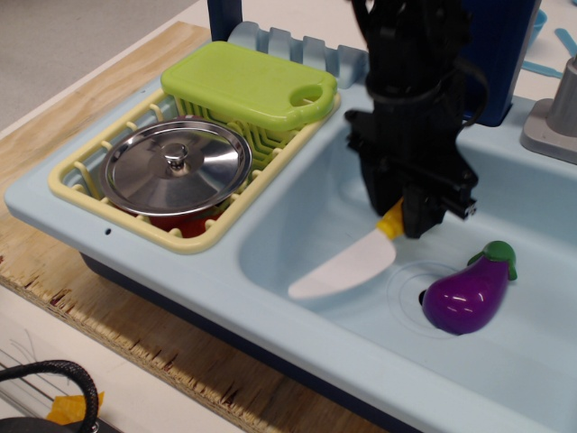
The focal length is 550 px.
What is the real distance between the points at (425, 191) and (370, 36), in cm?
9.4
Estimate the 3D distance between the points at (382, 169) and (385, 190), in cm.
2.0
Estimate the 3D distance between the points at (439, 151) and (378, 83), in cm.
5.6
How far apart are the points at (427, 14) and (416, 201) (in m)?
0.113
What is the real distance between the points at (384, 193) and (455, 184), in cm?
7.6
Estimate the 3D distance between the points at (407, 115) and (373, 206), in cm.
9.5
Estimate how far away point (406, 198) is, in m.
0.332
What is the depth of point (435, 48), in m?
0.265
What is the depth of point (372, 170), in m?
0.349
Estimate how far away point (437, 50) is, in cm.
26.8
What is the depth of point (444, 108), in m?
0.310
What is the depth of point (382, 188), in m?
0.364
